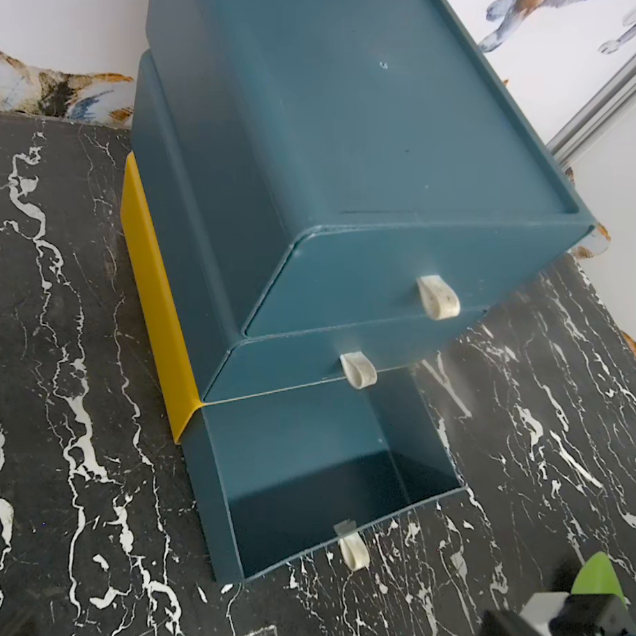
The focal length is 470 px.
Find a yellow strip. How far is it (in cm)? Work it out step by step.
Position in the image: (145, 254)
Opposite edges: (126, 170), (188, 422)
Apparent size = sqrt((188 - 126)**2 + (422 - 170)**2) = 260 px
Real size ~ 19.0 cm
Distance = focal length * real size / apparent size = 470 * 19.0 / 260 = 34.3 cm
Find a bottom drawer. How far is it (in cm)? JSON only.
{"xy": [311, 458], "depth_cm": 38.0}
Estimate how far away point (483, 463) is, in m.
0.450
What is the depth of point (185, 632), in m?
0.298
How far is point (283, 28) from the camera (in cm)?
21.5
